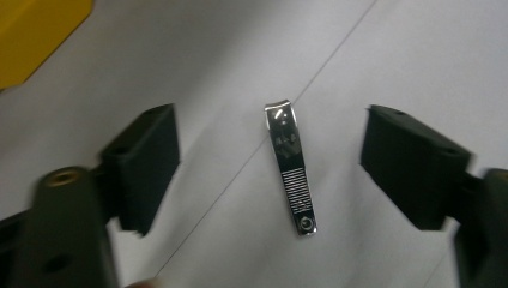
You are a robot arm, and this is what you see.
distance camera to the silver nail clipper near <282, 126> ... 10.8 centimetres
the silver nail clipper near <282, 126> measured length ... 5.6 centimetres
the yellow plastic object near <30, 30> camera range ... 11.1 centimetres
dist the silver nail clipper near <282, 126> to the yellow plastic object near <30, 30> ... 11.6 centimetres
